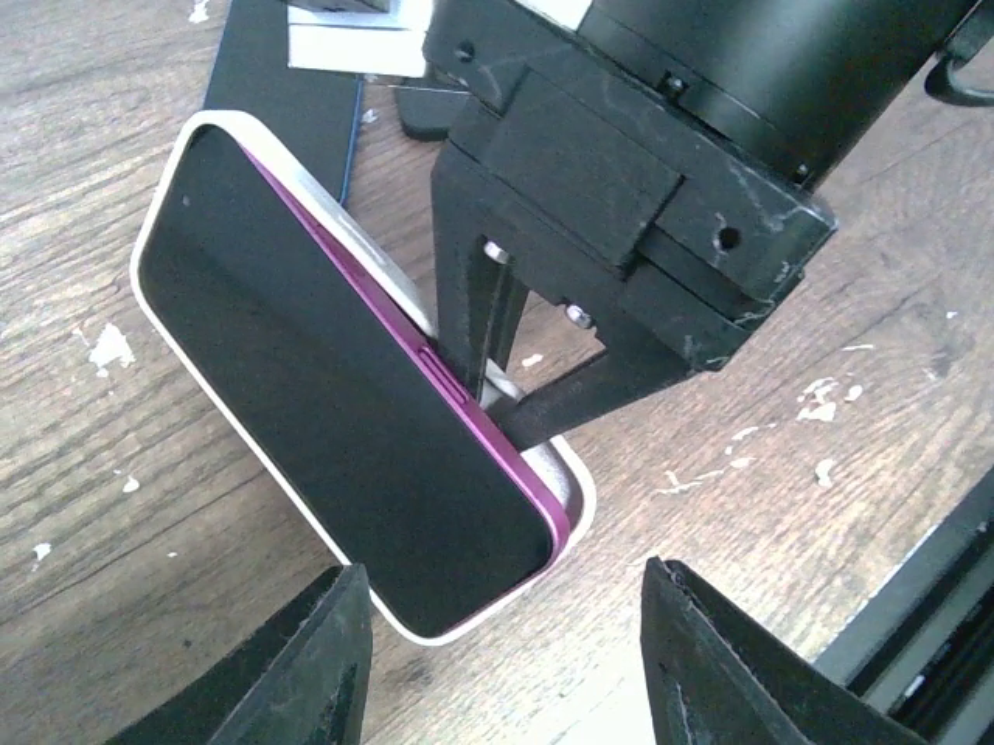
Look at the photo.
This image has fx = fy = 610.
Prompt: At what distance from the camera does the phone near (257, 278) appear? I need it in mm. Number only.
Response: 161

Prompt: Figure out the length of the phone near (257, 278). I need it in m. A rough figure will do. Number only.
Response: 0.15

